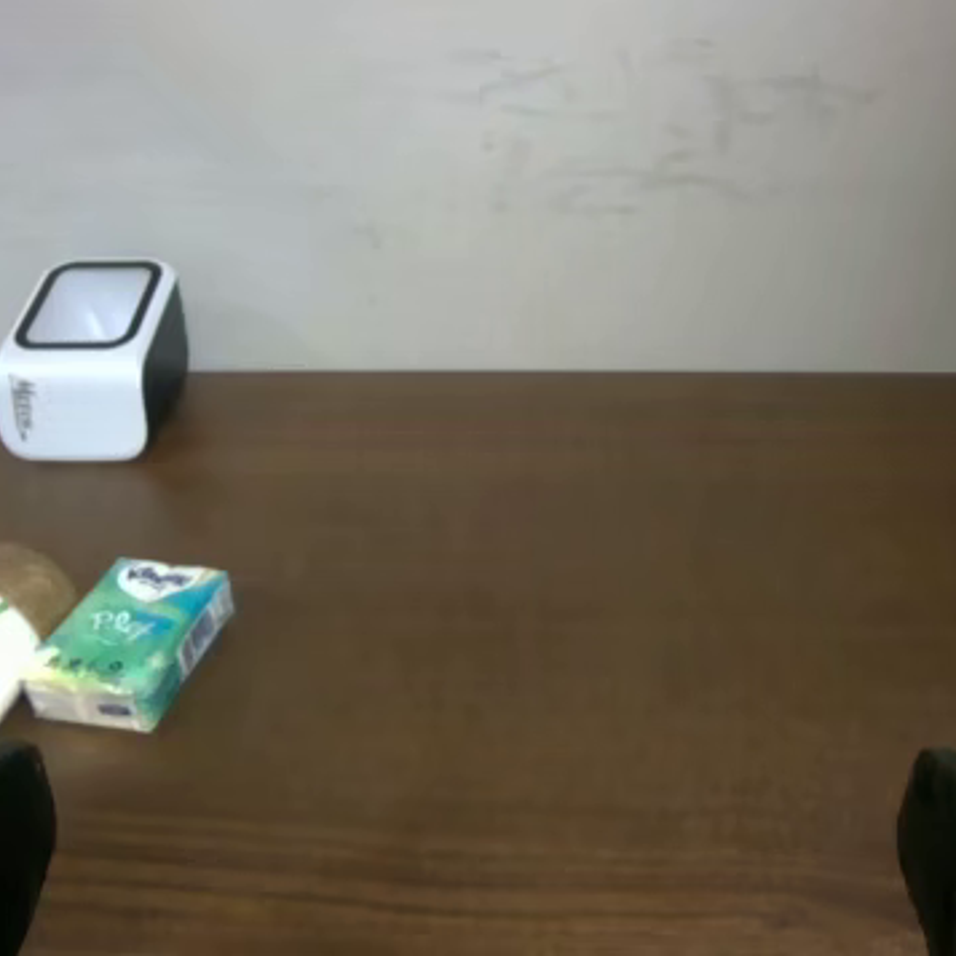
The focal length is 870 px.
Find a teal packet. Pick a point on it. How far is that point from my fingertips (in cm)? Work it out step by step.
Where the fingertips would meet: at (469, 790), depth ≈ 9.5 cm
Teal packet: at (124, 649), depth ≈ 32.8 cm
Ahead = object depth − fingertip depth = 32.8 − 9.5 = 23.3 cm
Right of the fingertips ≈ -13.1 cm
Down from the fingertips ≈ 3.3 cm
Total distance = √(ahead² + right² + down²) = √(23.3² + (-13.1)² + 3.3²) = 26.9 cm
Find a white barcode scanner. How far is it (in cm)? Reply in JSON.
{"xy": [89, 370], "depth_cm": 49.3}
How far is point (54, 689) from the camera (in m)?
0.320
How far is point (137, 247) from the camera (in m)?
0.598
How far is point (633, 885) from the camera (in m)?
0.270
